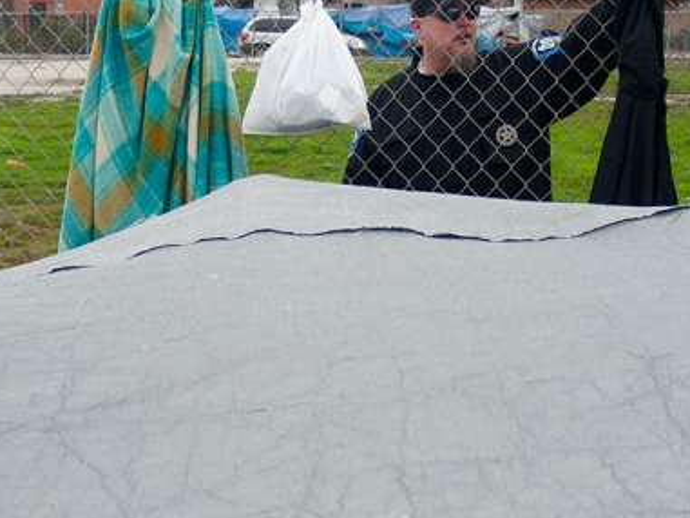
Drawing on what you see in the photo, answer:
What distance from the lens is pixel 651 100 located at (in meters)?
2.94

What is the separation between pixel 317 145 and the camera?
937 cm

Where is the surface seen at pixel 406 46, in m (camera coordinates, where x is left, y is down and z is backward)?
(-0.19, -0.65, -3.62)

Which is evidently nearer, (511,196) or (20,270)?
(20,270)

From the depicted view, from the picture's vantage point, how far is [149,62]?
3261mm

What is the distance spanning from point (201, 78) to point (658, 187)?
126 centimetres

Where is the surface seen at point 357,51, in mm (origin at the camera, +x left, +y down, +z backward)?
(-47, -766, -4368)

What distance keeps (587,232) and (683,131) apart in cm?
766

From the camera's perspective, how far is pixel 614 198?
2970mm

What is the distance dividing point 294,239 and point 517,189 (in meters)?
1.17

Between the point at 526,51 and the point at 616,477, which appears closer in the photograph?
the point at 616,477

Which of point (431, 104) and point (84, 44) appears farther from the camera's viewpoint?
point (84, 44)

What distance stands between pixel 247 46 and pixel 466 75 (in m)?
1.08

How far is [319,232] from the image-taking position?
2381 millimetres

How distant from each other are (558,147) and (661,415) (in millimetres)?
7123

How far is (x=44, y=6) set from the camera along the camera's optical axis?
13.6ft

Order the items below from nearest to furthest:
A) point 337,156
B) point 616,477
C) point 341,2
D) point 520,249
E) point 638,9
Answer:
point 616,477 → point 520,249 → point 638,9 → point 341,2 → point 337,156

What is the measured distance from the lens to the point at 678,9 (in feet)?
11.7

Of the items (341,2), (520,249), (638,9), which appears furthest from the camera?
(341,2)

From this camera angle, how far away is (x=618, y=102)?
2962 mm

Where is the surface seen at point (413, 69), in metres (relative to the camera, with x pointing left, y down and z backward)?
(-0.20, -0.55, -3.46)

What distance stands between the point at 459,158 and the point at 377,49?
3.62 ft

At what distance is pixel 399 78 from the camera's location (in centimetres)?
346
